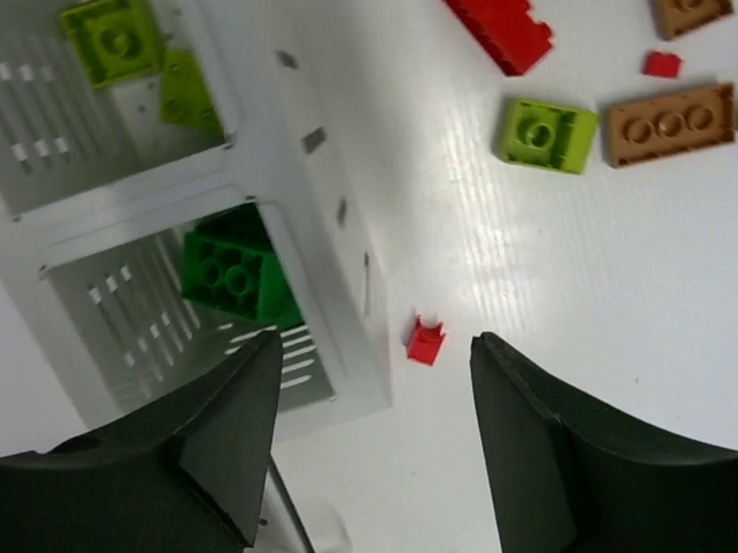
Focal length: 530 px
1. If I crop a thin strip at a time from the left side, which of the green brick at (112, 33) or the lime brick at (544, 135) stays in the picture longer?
the lime brick
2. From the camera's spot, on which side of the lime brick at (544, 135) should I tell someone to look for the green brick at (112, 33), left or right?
left
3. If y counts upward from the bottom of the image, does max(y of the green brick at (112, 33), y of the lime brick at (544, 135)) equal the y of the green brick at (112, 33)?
yes
